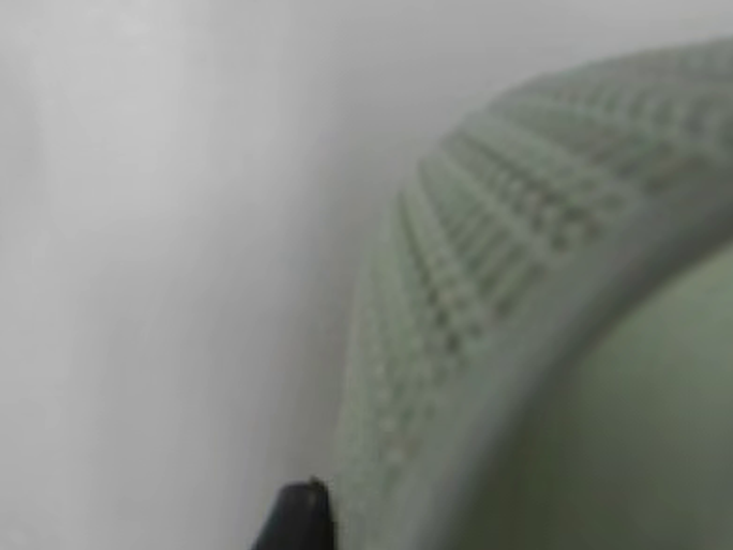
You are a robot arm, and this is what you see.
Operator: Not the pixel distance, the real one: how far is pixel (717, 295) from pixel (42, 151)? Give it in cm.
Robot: 14.8 cm
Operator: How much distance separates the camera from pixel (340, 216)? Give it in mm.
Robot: 218 mm
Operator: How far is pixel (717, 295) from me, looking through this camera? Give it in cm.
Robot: 17.0 cm
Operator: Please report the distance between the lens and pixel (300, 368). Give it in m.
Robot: 0.226 m
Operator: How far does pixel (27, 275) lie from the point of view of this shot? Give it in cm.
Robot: 21.9 cm
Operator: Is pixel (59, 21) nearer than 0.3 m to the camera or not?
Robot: yes
